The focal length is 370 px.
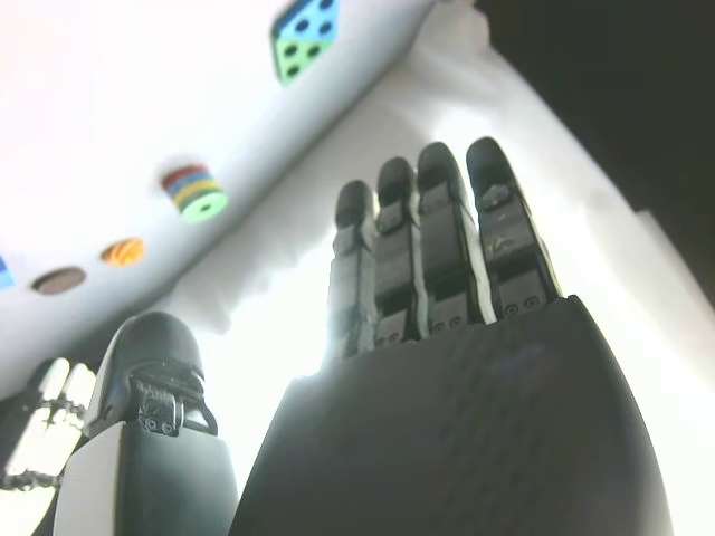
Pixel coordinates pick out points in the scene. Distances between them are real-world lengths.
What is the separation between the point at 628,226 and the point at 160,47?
1.212ft

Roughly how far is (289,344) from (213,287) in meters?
0.145

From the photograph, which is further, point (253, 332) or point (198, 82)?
point (253, 332)

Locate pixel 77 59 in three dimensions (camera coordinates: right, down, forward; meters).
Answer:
(-0.159, -0.118, 0.187)

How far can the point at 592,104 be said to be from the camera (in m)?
0.321

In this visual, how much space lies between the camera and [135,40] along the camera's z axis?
0.649 ft

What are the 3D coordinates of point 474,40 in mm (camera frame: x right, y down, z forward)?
(83, -222, 333)

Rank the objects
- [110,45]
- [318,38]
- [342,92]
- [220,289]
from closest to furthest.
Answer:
[110,45]
[318,38]
[342,92]
[220,289]

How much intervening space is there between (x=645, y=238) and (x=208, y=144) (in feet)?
1.263

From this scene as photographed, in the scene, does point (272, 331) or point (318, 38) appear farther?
point (272, 331)

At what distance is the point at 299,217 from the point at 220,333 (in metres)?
0.207

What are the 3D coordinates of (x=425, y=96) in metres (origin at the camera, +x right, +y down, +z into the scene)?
(0.043, -0.192, 0.373)

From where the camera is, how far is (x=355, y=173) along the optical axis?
41.9 cm

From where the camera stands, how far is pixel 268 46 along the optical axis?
260mm

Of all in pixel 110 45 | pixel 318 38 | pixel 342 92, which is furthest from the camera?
pixel 342 92

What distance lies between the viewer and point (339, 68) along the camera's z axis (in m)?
0.334

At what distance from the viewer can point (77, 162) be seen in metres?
0.248

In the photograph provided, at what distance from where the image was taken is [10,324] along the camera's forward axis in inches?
14.79

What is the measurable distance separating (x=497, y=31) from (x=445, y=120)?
8.7 centimetres

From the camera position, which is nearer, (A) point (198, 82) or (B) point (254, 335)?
(A) point (198, 82)

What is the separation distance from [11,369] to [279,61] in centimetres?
53.8

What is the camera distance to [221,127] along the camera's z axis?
30.9 cm

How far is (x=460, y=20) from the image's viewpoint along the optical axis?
13.00 inches
